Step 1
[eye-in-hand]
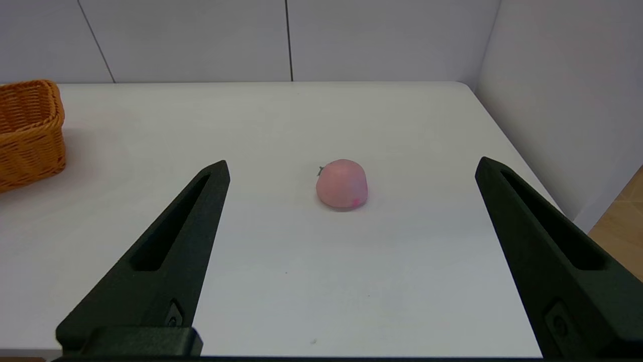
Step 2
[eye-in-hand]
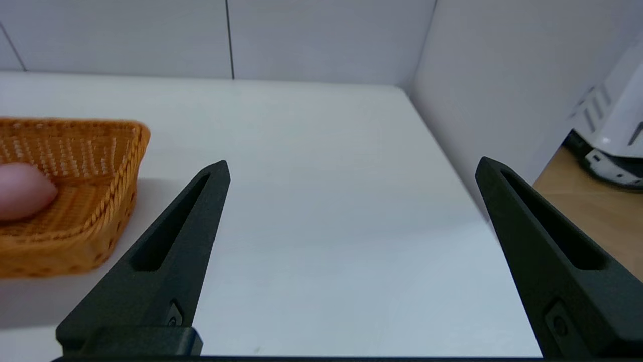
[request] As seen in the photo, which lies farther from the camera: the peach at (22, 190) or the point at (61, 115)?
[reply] the point at (61, 115)
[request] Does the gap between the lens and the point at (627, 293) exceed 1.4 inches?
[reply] yes
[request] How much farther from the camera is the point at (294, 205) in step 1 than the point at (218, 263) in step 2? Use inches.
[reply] 2.3 inches
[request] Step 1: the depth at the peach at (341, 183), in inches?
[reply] 15.0 inches
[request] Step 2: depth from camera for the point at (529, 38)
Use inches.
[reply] 16.1 inches
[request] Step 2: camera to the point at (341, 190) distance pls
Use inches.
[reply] 18.5 inches
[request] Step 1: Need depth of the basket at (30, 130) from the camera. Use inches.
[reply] 16.5 inches
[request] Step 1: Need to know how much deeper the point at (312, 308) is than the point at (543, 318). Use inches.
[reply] 8.7 inches
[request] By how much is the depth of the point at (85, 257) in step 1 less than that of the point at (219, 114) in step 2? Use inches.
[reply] 9.8 inches
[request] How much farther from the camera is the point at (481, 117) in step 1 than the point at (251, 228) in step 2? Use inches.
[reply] 7.5 inches
